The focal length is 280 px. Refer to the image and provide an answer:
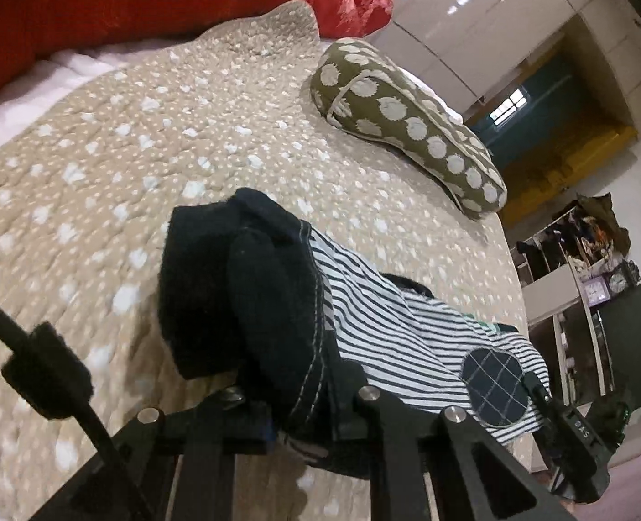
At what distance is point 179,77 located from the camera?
22.2 cm

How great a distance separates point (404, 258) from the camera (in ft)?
0.944

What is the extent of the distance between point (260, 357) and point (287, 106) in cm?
32.9

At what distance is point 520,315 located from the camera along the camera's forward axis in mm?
432

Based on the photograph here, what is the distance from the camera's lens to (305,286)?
111mm

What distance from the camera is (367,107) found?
324 millimetres

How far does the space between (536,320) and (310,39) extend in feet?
5.846

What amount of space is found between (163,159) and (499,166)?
139.33 inches

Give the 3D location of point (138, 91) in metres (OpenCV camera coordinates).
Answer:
(-0.160, -0.155, 0.178)

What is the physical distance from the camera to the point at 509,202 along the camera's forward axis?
2.327 meters

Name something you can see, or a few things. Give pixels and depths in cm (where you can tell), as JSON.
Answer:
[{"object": "striped pants", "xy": [417, 337]}, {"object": "quilt", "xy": [97, 177], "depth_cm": 13.8}]

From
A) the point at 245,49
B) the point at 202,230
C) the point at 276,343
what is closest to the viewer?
the point at 276,343

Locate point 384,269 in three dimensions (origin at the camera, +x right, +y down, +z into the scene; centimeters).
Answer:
(6.0, 0.8, 25.8)

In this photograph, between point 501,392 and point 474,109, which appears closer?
point 501,392

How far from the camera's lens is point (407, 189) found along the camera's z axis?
0.372 meters

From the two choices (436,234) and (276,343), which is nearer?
(276,343)

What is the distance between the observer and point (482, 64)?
4.558 feet

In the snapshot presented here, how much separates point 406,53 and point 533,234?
1760 millimetres
